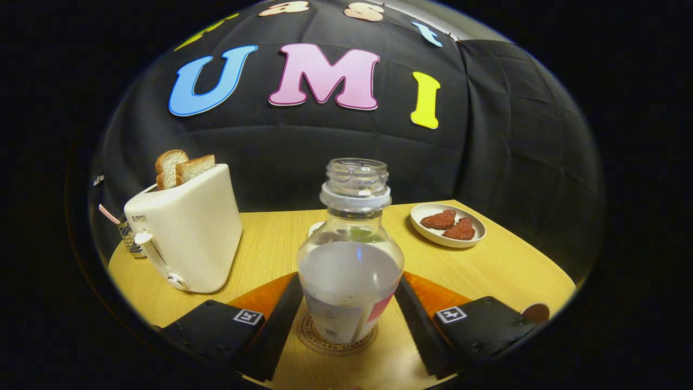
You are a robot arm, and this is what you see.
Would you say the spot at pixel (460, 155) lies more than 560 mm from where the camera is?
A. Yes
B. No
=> A.
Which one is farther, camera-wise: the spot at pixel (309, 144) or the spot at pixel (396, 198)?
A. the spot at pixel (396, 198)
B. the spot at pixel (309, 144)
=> A.
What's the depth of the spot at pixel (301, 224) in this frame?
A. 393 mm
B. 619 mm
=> A.
